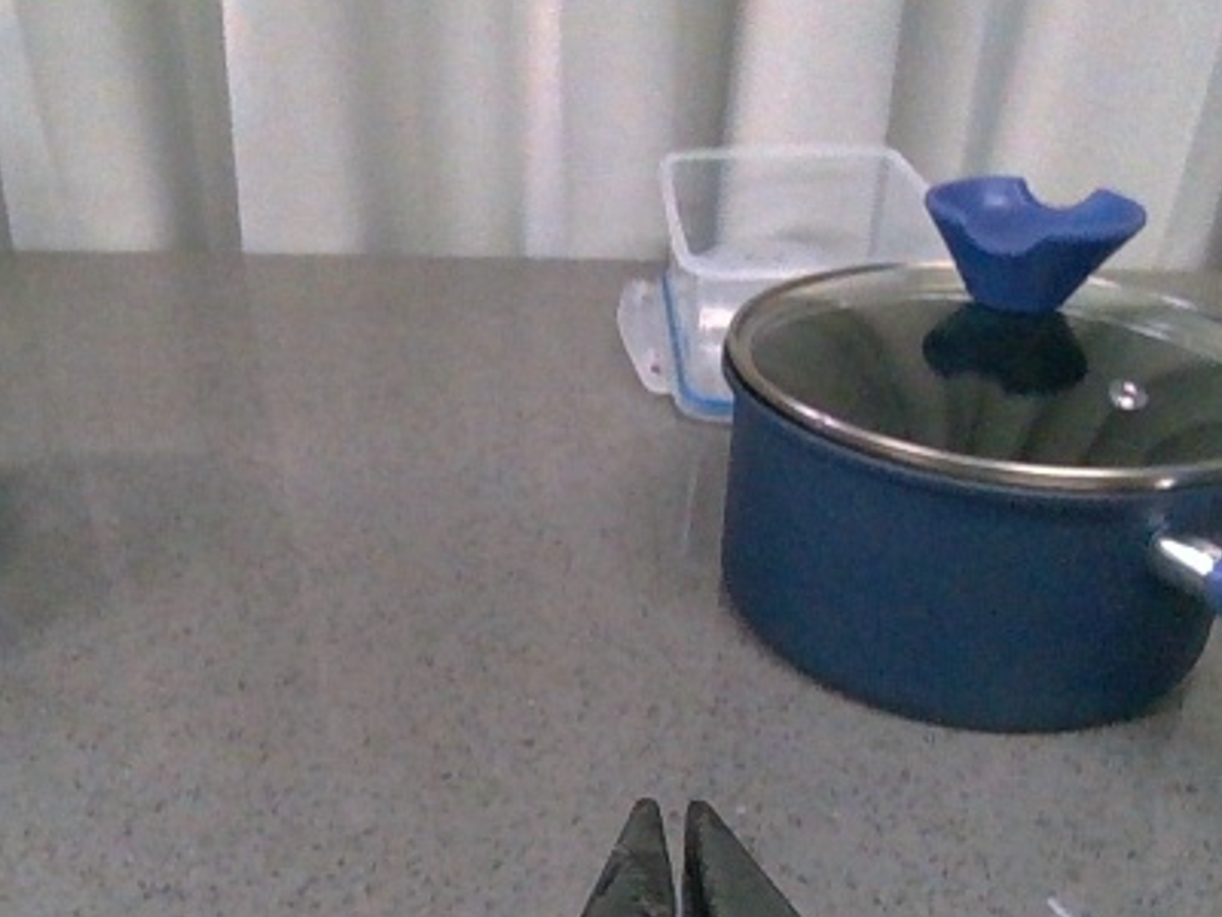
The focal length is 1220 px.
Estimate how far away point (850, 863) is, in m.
0.31
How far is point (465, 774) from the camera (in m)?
0.34
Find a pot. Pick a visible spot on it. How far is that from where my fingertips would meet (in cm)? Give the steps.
Where the fingertips would meet: pixel (634, 832), depth ≈ 10.0 cm
Pot: pixel (921, 557), depth ≈ 33.0 cm
Forward = object depth − fingertip depth = 33.0 − 10.0 = 23.0 cm
Right of the fingertips ≈ 9.6 cm
Down from the fingertips ≈ -2.3 cm
Distance = √(forward² + right² + down²) = √(23.0² + 9.6² + (-2.3)²) = 25.0 cm
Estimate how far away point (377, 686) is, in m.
0.38
